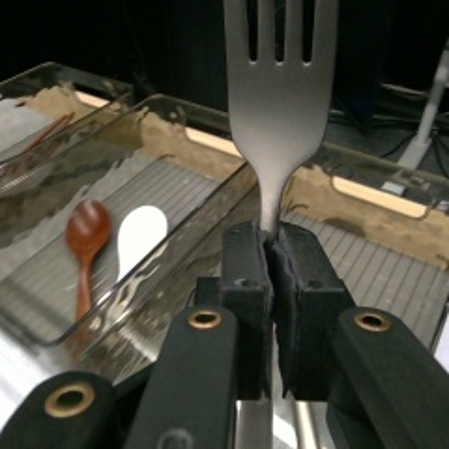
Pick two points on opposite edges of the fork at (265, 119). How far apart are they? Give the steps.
Physical span: about 2.0 cm
Edge pixels: (231, 119), (326, 119)
Apparent span = 326 - 231 = 95 px
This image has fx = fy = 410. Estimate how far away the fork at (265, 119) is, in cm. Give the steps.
Distance = focal length * physical span / apparent span = 410 * 2.0 / 95 = 8.6 cm
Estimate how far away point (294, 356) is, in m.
0.075
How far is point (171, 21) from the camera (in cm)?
142.9
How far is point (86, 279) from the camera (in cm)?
33.8
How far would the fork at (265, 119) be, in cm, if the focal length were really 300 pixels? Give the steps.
Distance = focal length * physical span / apparent span = 300 * 2.0 / 95 = 6.3 cm
